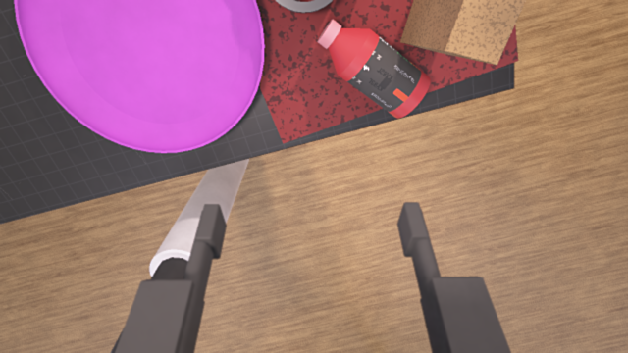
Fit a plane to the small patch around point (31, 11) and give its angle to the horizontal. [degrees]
39 degrees
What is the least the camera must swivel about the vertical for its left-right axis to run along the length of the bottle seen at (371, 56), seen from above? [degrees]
35 degrees
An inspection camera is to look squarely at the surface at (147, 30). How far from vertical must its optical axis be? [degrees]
0 degrees
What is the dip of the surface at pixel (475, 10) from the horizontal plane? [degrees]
0 degrees
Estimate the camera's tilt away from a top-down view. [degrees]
25 degrees
